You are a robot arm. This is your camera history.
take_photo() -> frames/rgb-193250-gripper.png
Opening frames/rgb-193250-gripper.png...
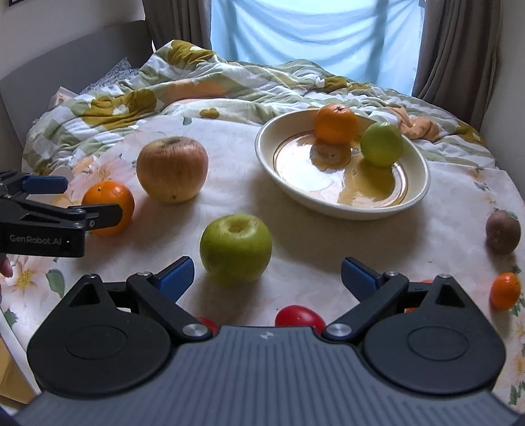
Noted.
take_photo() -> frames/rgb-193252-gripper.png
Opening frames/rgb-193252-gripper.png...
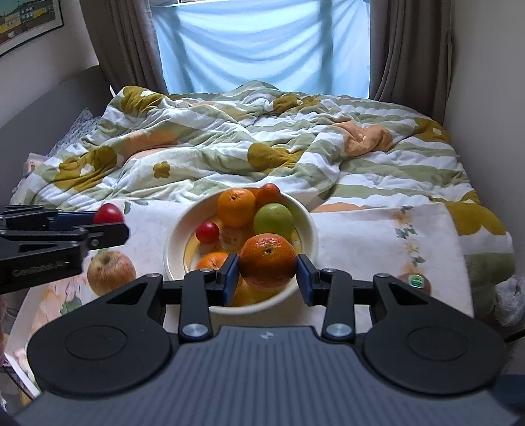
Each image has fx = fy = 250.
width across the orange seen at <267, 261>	1.2 in
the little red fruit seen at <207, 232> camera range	12.7 in
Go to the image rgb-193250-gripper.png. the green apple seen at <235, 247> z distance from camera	5.9 in
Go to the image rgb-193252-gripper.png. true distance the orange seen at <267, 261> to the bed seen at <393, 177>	27.3 in
